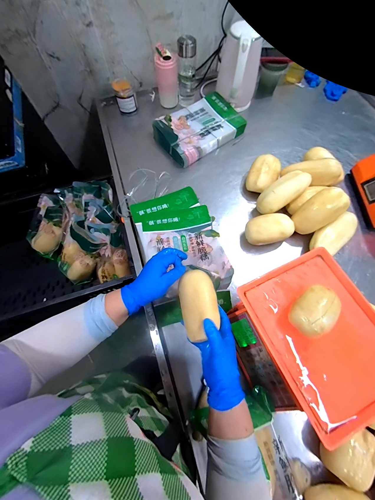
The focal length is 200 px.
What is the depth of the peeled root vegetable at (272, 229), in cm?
59.1
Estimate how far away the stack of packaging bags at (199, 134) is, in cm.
76.1
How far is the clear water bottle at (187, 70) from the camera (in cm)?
76.7
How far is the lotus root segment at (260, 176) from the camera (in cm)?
65.9
